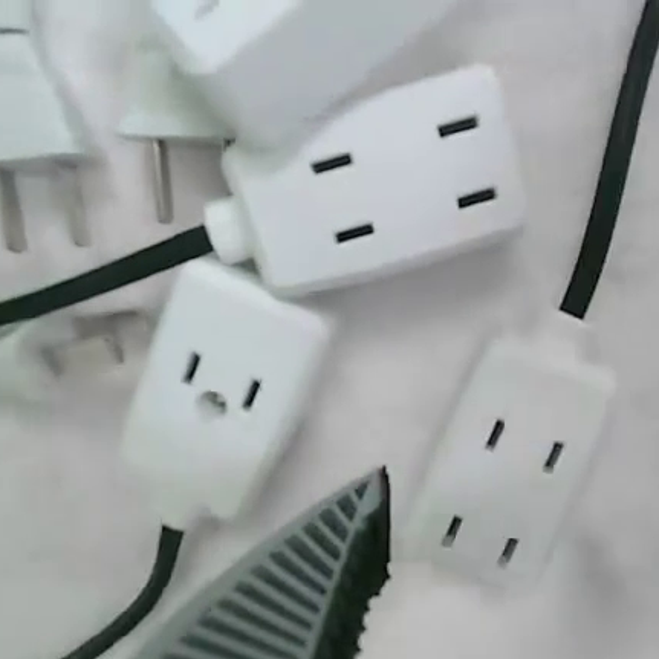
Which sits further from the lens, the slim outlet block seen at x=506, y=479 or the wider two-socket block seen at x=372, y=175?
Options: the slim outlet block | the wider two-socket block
the slim outlet block
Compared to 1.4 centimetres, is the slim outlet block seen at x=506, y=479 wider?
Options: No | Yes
Yes
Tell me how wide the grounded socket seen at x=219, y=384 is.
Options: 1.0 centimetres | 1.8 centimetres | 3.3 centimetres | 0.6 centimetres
3.3 centimetres
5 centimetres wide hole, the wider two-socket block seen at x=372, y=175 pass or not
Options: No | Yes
Yes
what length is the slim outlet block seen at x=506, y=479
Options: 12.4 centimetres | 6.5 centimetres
6.5 centimetres
